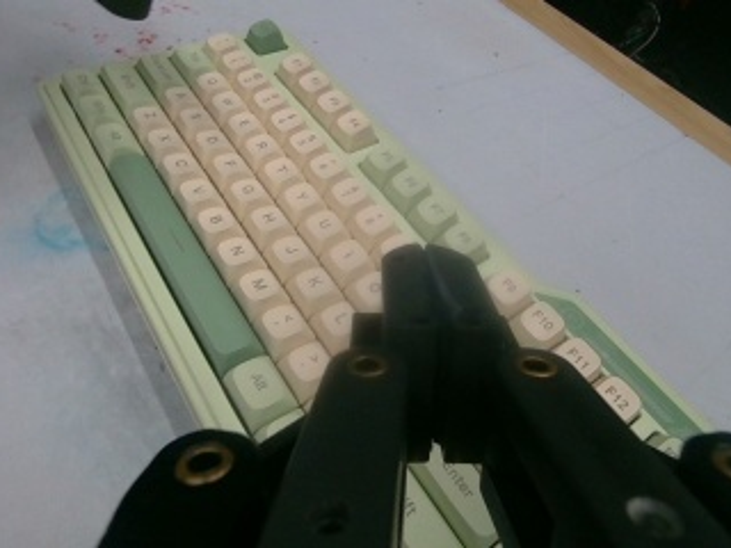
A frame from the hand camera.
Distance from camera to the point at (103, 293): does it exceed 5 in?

yes

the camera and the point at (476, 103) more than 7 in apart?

yes

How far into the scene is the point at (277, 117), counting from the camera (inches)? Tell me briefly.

Somewhere near 9.8 in.

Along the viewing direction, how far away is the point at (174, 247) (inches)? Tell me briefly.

It's 7.8 in away.

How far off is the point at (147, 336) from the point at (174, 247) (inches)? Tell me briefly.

~1.5 in

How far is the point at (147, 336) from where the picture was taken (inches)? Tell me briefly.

Maybe 8.0 in.

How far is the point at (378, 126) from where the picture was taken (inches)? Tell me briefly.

10.1 in from the camera.

